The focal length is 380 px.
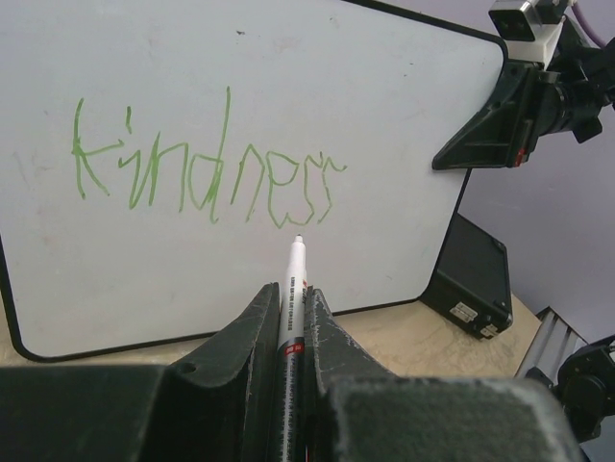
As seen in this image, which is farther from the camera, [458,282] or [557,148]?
[557,148]

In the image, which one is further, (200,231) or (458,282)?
(458,282)

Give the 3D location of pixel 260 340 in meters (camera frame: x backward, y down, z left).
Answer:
(-0.089, 0.025, 0.013)

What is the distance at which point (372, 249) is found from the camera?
0.39 metres

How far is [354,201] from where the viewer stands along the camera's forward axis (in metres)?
0.34

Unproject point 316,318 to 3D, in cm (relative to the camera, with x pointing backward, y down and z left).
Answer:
(-10.2, 2.3, -0.1)

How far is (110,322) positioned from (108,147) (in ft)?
0.48

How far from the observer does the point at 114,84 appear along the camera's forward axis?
22.0 cm

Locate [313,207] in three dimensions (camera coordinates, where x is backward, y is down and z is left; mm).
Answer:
(-321, -23, 0)

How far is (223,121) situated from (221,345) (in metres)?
0.20

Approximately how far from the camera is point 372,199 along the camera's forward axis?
35.0cm

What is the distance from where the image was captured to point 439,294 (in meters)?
0.54

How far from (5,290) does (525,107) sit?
1.480ft

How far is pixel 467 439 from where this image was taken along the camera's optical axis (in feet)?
0.10

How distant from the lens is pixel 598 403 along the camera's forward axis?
0.39 meters

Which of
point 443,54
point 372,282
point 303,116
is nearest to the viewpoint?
point 303,116

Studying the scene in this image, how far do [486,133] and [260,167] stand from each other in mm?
225

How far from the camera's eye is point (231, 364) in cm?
7.0

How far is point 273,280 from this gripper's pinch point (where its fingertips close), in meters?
0.20

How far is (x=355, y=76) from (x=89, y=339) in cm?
29.5

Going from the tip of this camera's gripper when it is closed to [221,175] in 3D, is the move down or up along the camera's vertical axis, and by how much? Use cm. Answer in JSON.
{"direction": "up", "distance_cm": 6.7}

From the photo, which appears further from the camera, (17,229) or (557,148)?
(557,148)

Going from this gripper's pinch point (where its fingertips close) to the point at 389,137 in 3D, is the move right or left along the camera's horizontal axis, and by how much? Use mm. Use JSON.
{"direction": "right", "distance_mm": 73}

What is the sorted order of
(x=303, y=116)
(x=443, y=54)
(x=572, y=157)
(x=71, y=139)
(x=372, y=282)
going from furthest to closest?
1. (x=572, y=157)
2. (x=372, y=282)
3. (x=443, y=54)
4. (x=303, y=116)
5. (x=71, y=139)

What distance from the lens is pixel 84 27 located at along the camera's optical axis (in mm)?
201

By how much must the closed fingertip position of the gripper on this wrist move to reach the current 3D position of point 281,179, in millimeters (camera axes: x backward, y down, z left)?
(-146, -67, 18)

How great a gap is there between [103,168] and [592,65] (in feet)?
1.51
